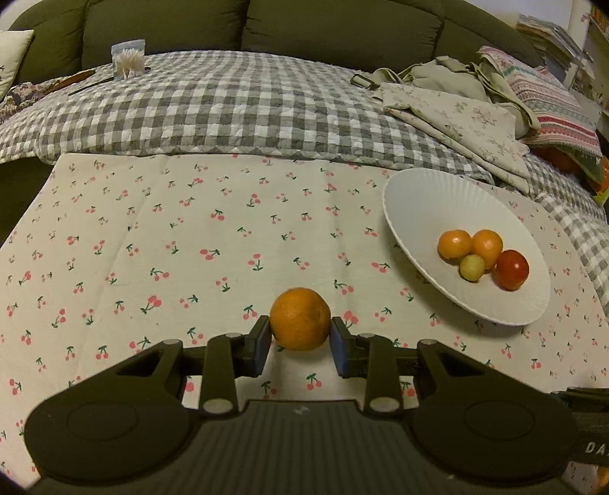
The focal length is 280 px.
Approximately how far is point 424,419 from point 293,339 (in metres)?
0.099

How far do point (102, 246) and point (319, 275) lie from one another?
20.5 centimetres

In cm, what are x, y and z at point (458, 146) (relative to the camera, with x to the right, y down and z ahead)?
(25.2, -17.5, 37.8)

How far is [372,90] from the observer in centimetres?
50.8

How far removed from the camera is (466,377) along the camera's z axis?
64 millimetres

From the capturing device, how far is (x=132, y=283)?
203mm

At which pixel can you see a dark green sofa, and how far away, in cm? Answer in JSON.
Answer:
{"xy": [342, 34], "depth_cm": 62.3}

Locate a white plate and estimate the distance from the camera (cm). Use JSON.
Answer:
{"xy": [411, 205], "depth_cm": 28.1}

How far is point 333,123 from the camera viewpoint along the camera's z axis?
1.158 feet

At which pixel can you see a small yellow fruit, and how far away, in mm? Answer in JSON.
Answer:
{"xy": [472, 267], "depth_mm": 235}

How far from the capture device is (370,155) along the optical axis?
34.9cm

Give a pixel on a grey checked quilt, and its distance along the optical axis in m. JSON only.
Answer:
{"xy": [228, 106], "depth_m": 0.330}

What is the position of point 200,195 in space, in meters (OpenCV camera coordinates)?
(-0.108, -0.064, 0.284)

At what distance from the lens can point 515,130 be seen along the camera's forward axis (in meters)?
0.450

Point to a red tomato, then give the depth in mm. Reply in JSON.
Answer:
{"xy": [511, 269], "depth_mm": 217}

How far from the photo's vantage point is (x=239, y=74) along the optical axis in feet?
1.333

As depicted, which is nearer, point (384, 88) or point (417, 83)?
point (384, 88)

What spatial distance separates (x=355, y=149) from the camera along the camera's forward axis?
34.8 cm

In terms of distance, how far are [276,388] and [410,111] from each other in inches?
16.58

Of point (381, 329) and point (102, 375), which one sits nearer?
point (102, 375)

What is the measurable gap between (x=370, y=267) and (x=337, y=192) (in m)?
0.105
